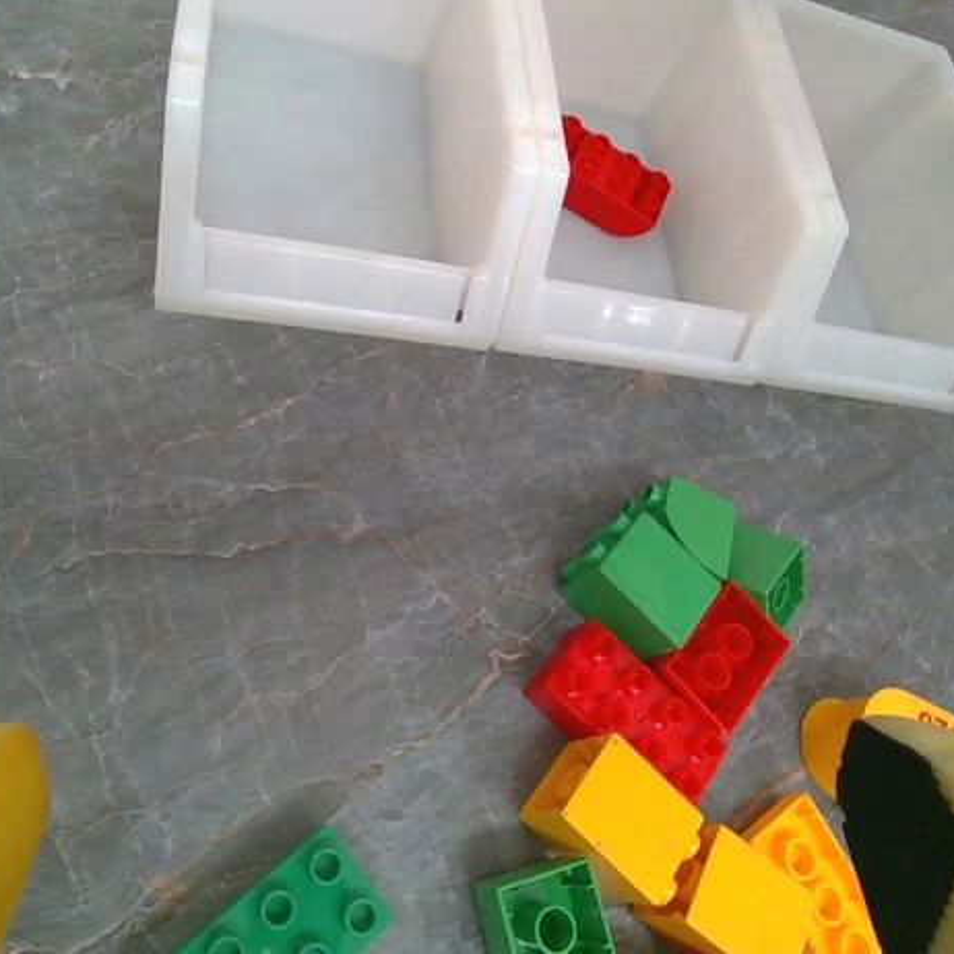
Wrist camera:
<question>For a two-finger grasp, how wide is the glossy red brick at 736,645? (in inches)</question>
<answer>approximately 1.2 in</answer>
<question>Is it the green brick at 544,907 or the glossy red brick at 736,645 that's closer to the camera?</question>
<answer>the green brick</answer>
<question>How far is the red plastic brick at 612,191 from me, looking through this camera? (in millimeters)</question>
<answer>approximately 364 mm</answer>
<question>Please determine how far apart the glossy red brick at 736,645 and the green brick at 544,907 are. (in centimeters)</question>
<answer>approximately 11.5 cm</answer>
